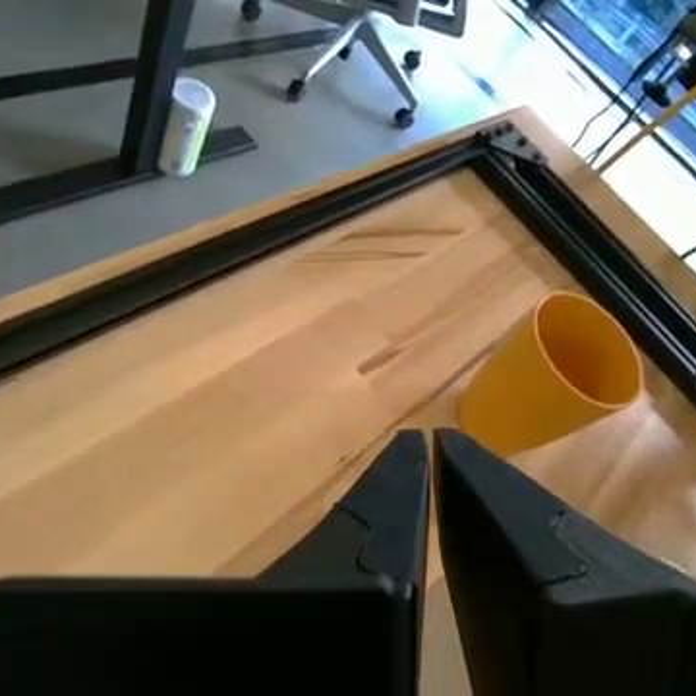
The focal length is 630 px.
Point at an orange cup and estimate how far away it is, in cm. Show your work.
Pixel: (551, 389)
Edges: (505, 337), (586, 425)
Size in pixels = √((586 − 505)² + (425 − 337)²) = 120 px
Real size ≈ 6.9 cm
Distance = focal length × real size ÷ size in pixels = 630 × 6.9 ÷ 120 = 36.2 cm
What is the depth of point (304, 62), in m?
2.08
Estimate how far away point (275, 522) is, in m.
0.34
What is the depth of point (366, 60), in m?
2.27
